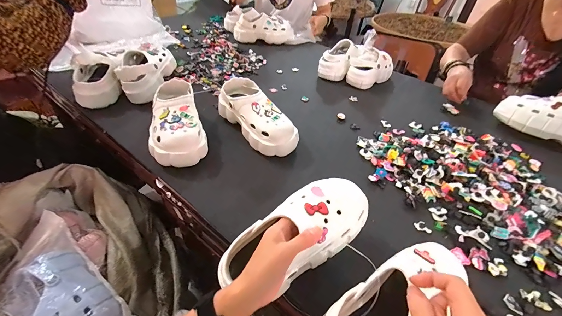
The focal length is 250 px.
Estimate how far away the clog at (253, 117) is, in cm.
63.7
